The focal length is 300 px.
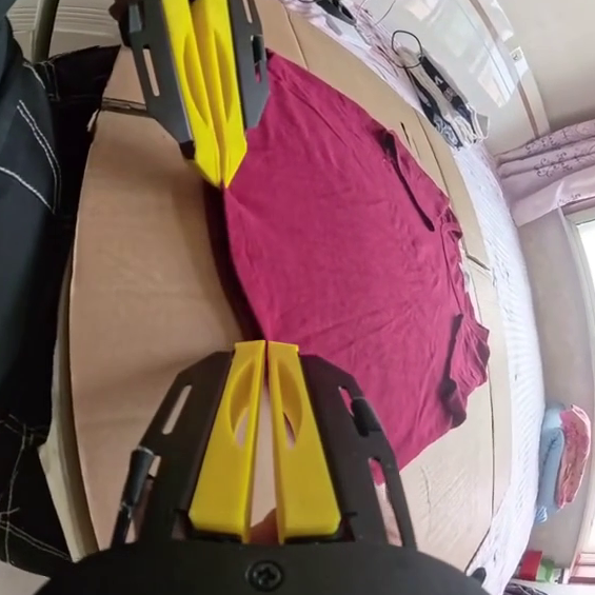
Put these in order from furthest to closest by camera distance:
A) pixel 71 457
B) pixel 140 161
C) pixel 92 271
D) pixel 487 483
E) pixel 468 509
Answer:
1. pixel 487 483
2. pixel 468 509
3. pixel 140 161
4. pixel 92 271
5. pixel 71 457

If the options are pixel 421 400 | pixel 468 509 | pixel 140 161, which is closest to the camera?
pixel 140 161

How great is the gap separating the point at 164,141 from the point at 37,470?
37.7 cm

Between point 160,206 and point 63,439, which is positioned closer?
point 63,439

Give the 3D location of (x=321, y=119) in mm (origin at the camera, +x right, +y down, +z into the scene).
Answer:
(51, -326, 502)

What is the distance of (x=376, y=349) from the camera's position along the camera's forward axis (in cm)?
41.7

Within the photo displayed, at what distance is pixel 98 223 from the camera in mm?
235

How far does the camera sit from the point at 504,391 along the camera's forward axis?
100.4 cm

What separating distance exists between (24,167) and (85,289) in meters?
0.138

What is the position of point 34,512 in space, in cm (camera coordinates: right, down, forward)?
(-23.6, 18.5, 14.9)

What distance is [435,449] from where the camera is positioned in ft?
1.615

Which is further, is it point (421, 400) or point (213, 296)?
point (421, 400)

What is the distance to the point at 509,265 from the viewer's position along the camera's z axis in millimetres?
1797

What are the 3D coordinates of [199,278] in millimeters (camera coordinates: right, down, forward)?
(-96, -20, 284)

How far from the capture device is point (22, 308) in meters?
0.193

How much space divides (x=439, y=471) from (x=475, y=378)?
0.284m

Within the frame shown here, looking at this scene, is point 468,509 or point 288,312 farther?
point 468,509

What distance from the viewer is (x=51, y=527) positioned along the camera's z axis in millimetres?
153

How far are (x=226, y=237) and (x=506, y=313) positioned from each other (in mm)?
1623

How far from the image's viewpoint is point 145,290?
24.6cm

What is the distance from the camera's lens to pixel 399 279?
0.517 metres

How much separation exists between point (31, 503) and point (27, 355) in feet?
0.465

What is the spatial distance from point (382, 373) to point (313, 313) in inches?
5.81
